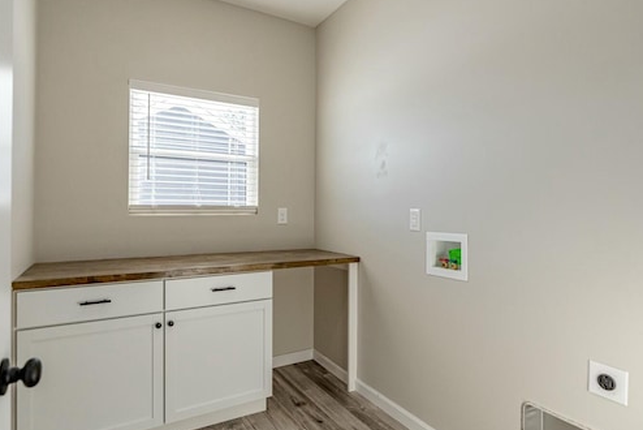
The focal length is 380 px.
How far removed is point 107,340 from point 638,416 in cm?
222

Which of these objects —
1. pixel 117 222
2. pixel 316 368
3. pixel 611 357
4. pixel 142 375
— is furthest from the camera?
pixel 316 368

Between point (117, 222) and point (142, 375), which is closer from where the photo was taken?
point (142, 375)

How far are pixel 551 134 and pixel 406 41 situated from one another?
110cm

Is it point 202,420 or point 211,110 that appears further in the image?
point 211,110

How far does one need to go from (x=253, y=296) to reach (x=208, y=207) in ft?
2.76

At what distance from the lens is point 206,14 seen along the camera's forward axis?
2756mm

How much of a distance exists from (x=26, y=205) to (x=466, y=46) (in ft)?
7.83

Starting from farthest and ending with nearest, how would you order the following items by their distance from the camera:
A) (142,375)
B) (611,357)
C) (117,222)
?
(117,222) → (142,375) → (611,357)

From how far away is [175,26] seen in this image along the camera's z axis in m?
2.64

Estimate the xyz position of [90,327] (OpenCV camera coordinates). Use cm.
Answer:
(-113, 55, 188)

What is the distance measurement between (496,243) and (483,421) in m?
0.84

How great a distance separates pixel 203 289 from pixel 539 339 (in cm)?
166

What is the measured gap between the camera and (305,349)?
3.24 metres

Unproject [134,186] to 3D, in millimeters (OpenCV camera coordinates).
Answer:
(-1253, -189, 2550)

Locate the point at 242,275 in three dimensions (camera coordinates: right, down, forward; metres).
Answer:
(-0.47, 0.36, 2.29)

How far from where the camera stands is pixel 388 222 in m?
2.42

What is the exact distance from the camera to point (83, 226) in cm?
237

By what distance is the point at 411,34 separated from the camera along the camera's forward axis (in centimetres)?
223

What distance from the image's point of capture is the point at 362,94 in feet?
8.73

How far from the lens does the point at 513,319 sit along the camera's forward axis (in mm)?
1703

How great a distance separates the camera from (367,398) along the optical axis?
8.47ft

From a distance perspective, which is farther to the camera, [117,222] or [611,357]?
[117,222]
